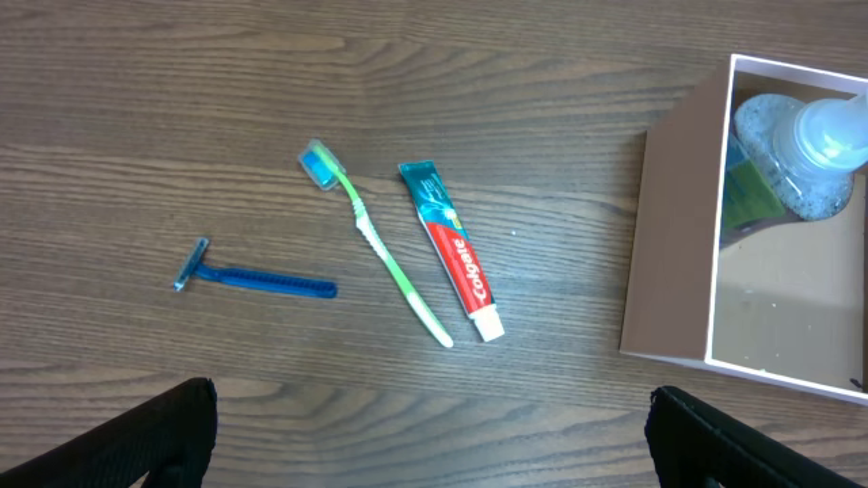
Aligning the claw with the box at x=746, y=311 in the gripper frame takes 0.237 meters right and 0.119 meters down.
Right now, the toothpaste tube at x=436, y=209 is 0.238 meters from the gripper tips.
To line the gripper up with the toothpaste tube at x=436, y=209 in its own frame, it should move 0.001 meters right and 0.048 meters down.
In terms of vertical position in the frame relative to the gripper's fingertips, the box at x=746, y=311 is further up.
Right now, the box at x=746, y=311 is 0.335 meters from the gripper tips.
